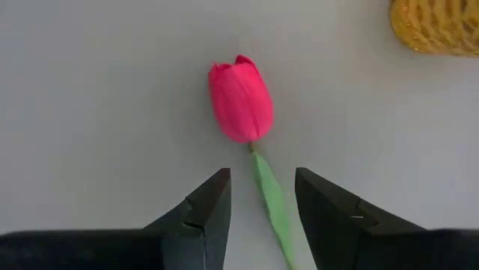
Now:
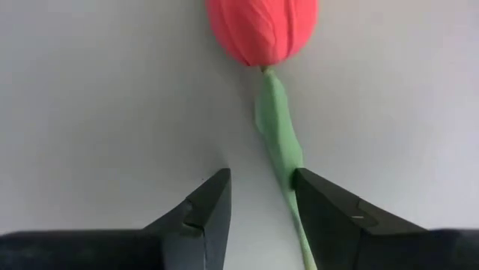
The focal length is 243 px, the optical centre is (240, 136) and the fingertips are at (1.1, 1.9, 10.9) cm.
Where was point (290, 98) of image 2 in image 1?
[269, 163]
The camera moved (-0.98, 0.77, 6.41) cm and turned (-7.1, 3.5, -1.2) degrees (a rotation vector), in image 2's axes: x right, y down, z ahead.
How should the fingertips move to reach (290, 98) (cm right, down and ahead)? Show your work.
In image 1: (269, 163)
Lens distortion: small
Without the rotation = (269, 163) rotated by (7.1, -3.5, 1.2) degrees = (254, 133)
Parallax in x = 254 - 290 = -36 px
Pixels from centre = 254 - 240 = 14 px
Depth = (focal length · move right - pixels from centre · move ahead) / parallax = (243 · (-0.98) - 14 · 6.41) / (-36) = (-238.14 - 89.74) / (-36) = -327.88 / (-36) = 9.1 cm
Right of the camera = (x - centre x) · depth / focal length = (290 - 240) · 9.1 / 243 = 1.9 cm
Down from the camera = (y - centre y) · depth / focal length = (98 - 136) · 9.1 / 243 = -1.4 cm
From the fingertips = (right, down, depth) - fingertips = (1.9, -1.4, 9.1) - (1.1, 1.9, 10.9) = (0.8, -3.3, -1.8) cm
If I closed now, would that point be between the fingertips? no
